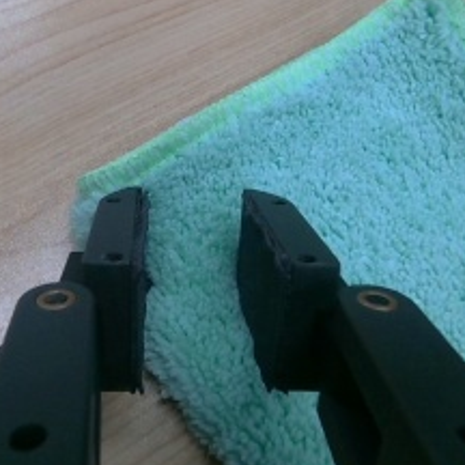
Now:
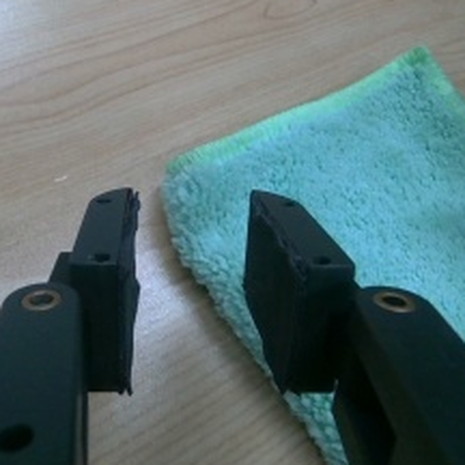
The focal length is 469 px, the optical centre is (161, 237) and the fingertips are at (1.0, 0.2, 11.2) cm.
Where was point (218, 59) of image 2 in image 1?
[169, 15]
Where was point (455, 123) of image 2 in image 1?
out of view
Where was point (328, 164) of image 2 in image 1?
[290, 156]
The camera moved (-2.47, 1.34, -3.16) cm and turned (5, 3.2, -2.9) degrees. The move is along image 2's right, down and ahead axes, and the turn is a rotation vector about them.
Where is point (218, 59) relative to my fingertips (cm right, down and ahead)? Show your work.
Same point in image 1: (169, 15)
Lens distortion: small
Without the rotation = (169, 15) rotated by (-5, -3.2, 2.9) degrees = (153, 63)
Parallax in x = 153 - 218 = -65 px
Pixels from centre = 153 - 161 = -8 px
Depth = (focal length · move right - pixels from centre · move ahead) / parallax = (469 · (-2.47) - (-8) · (-3.16)) / (-65) = (-1158.43 - 25.28) / (-65) = -1183.71 / (-65) = 18.2 cm
Right of the camera = (x - centre x) · depth / focal length = (218 - 161) · 18.2 / 469 = 2.2 cm
Down from the camera = (y - centre y) · depth / focal length = (59 - 237) · 18.2 / 469 = -6.9 cm
Offset = (right, down, depth) - fingertips = (2.2, -6.9, 18.2) - (1.0, 0.2, 11.2) = (1.2, -7.1, 7.0) cm
Between the fingers? no
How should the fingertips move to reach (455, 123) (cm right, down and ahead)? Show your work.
Same point in image 1: out of view, so can't triangulate
Estimated depth ≈ 18.0 cm
Right of the camera = (x - centre x) · depth / focal length = (455 - 161) · 18.0 / 469 = 11.3 cm
Down from the camera = (y - centre y) · depth / focal length = (123 - 237) · 18.0 / 469 = -4.4 cm
Offset = (right, down, depth) - fingertips = (11.3, -4.4, 18.0) - (1.0, 0.2, 11.2) = (10.3, -4.6, 6.8) cm
Between the fingers? no
